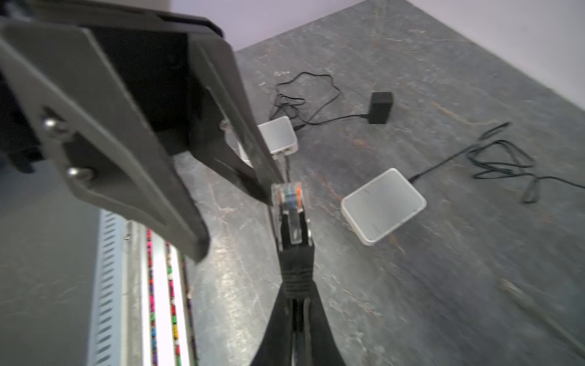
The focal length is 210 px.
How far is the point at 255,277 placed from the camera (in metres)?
0.293

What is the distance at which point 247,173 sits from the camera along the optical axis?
0.356ft

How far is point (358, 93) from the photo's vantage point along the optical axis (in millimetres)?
436

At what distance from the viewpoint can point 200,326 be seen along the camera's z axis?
10.76 inches

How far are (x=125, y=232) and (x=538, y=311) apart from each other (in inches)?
23.08

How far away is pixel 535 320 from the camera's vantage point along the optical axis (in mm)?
234

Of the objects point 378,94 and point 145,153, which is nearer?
point 145,153

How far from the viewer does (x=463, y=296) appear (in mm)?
253

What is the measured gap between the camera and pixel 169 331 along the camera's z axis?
27.8cm

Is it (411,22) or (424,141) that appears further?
(411,22)

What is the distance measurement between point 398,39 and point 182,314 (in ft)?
2.229

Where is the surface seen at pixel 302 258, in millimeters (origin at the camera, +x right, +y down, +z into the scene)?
(2, 27, 71)

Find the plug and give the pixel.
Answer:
(291, 206)

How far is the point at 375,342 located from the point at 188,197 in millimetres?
283

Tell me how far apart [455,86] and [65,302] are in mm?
761

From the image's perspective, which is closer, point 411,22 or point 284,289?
point 284,289

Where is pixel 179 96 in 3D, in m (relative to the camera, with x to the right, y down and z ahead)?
(-0.064, -0.041, 0.113)

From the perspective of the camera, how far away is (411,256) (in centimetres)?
28.1

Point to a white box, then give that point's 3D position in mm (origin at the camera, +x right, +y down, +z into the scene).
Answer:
(383,206), at (126, 41, 296)
